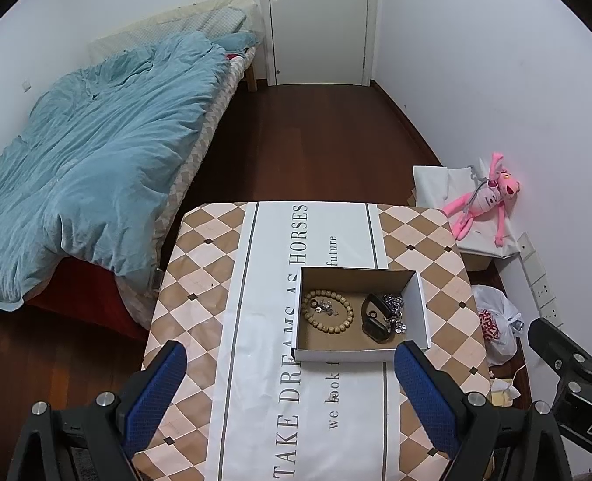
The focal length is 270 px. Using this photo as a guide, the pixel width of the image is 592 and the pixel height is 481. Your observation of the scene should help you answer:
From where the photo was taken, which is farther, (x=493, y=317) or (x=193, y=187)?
(x=193, y=187)

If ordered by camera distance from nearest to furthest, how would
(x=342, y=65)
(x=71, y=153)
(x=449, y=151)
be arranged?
(x=71, y=153), (x=449, y=151), (x=342, y=65)

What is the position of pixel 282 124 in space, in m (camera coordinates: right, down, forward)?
(-0.085, -0.776, 1.677)

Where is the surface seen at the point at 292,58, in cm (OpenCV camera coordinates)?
(-2.2, -160.0, 196.7)

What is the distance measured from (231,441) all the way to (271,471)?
69 mm

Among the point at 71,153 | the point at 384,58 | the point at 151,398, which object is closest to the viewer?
the point at 151,398

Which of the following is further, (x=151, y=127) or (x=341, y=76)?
(x=341, y=76)

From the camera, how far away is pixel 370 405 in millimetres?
315

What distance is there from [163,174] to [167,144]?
0.086 metres

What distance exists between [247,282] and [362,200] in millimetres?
909

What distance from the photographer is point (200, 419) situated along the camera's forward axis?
0.301m

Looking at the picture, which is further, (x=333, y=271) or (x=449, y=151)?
(x=449, y=151)

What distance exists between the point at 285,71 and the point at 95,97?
1.589 meters

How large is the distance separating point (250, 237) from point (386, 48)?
2104mm

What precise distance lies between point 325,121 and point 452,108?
0.876m

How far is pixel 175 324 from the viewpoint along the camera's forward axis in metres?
0.393

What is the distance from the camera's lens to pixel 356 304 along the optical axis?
41.2cm

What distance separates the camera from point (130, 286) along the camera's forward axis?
459 millimetres

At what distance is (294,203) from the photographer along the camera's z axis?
55.6 centimetres

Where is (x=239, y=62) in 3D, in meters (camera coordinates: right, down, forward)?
(-0.320, -1.066, 1.316)

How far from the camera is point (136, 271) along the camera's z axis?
43.4 cm

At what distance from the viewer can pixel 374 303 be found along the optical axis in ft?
1.345

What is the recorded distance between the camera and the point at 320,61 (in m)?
1.990
